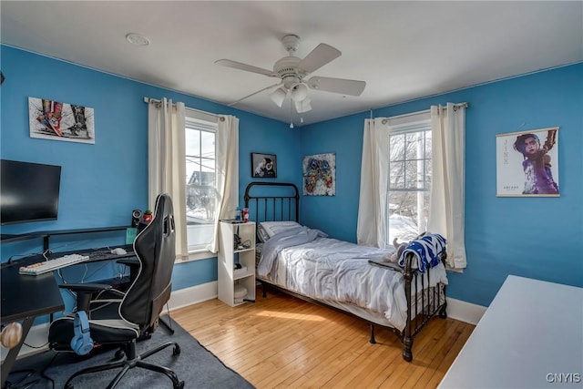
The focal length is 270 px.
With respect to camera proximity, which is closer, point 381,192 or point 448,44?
point 448,44

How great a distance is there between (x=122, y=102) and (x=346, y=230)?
3.14 metres

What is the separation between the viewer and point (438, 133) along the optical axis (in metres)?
2.95

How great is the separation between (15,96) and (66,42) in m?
0.61

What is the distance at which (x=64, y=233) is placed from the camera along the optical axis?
7.25 ft

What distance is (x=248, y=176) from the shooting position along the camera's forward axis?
12.8 ft

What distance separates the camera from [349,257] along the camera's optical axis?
2.82m

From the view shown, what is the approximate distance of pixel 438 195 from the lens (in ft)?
9.74

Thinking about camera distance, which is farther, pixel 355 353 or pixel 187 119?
pixel 187 119

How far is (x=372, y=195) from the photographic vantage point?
139 inches

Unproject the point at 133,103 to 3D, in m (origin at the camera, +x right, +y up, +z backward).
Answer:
(-1.62, 0.93, -2.78)

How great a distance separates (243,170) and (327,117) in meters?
1.49

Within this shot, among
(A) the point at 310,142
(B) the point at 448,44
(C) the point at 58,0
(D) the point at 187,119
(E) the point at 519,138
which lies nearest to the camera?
(C) the point at 58,0

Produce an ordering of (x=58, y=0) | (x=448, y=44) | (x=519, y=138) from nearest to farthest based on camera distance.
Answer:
(x=58, y=0), (x=448, y=44), (x=519, y=138)

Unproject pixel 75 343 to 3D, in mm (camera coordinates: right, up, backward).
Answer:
(-1128, -779, -1414)

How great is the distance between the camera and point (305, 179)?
14.8 feet

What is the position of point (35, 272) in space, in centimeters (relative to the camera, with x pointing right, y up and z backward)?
(-163, -50, -174)

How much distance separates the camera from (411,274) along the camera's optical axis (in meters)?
2.18

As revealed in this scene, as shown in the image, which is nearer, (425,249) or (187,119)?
(425,249)

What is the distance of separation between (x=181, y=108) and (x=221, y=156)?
70cm

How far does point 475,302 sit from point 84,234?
12.7 ft

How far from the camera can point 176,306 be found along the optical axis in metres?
3.09

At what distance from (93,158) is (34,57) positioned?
886mm
